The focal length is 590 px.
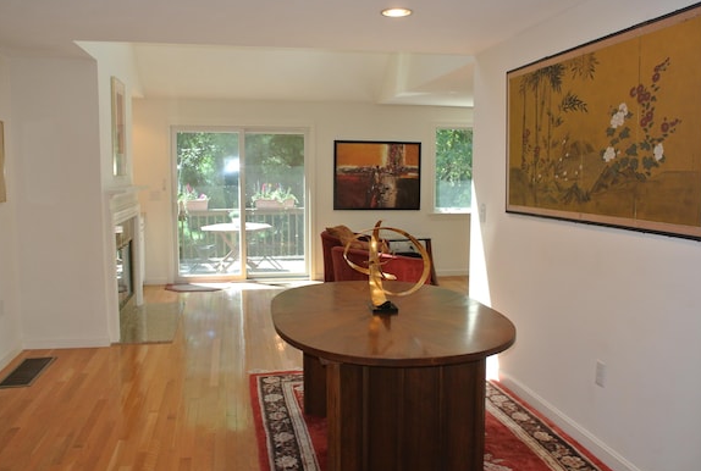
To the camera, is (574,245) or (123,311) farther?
(123,311)

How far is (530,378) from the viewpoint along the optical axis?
343cm

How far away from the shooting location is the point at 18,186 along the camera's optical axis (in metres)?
4.49

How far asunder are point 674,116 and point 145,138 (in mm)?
6168

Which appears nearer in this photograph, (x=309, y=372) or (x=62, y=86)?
(x=309, y=372)

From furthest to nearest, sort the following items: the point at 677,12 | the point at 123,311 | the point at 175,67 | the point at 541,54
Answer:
the point at 175,67 → the point at 123,311 → the point at 541,54 → the point at 677,12

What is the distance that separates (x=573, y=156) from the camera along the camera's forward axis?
2.86 meters

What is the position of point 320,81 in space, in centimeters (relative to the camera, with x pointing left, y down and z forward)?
(35, -183, 704)

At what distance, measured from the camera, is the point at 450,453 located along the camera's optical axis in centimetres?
252

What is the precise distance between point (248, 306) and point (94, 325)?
65.5 inches

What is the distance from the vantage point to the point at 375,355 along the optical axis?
6.71 feet

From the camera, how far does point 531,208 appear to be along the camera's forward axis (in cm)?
329

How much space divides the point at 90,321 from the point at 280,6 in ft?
9.90

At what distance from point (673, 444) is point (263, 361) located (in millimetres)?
2751

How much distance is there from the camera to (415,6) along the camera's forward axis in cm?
286

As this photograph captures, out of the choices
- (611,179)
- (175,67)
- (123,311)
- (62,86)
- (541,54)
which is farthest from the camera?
(175,67)

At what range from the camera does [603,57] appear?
8.61ft

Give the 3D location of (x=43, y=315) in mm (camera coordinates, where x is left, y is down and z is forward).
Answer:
(2358, 614, 4621)

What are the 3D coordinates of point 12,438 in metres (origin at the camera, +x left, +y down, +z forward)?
(1.69, 1.02, 3.02)

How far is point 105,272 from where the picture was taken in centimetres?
467

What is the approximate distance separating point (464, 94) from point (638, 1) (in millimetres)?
3701

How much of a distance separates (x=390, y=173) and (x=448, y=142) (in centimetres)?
91

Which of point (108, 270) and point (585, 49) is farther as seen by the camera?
point (108, 270)
